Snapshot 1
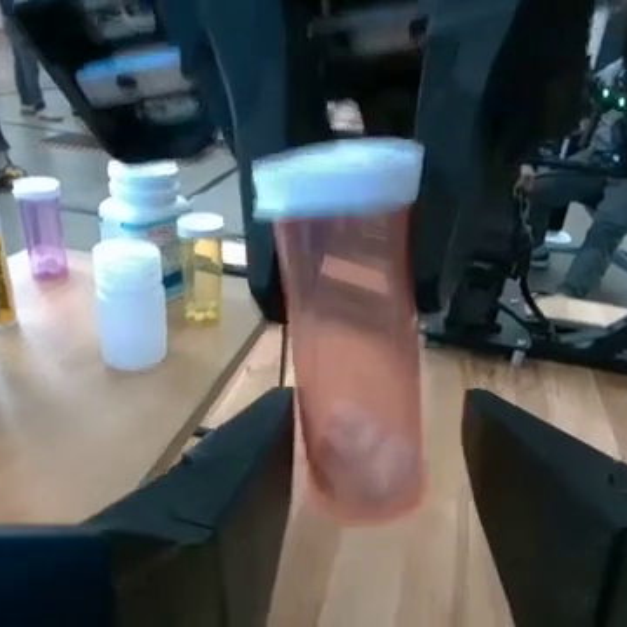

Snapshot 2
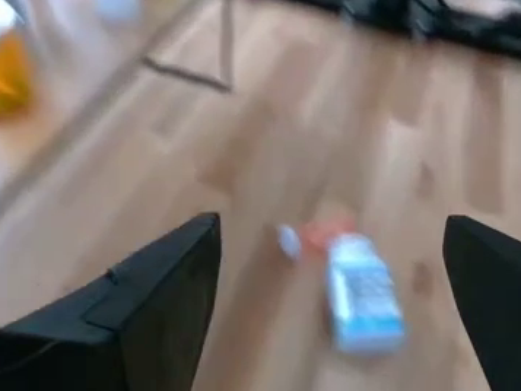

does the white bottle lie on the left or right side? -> right
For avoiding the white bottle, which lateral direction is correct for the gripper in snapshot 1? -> right
